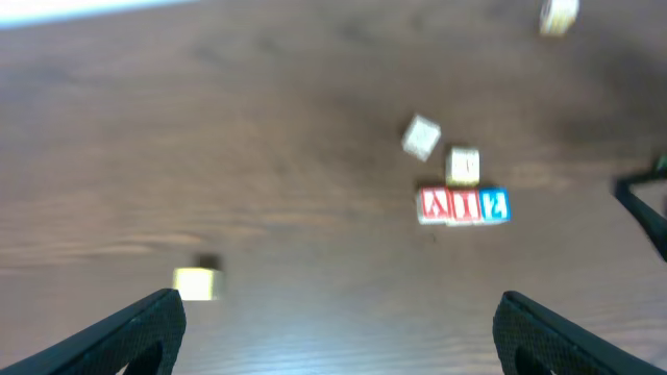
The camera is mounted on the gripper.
In camera coordinates, the surface at (120, 157) has a depth of 16 in.
The surface at (646, 49) appears at a camera distance of 17 in.
The distance from the camera to the surface at (149, 322) is 3 in.
The surface at (646, 49) lies at a distance from the surface at (39, 36) of about 32 in.
In this image, the depth of the surface at (39, 36) is roughly 18 in.
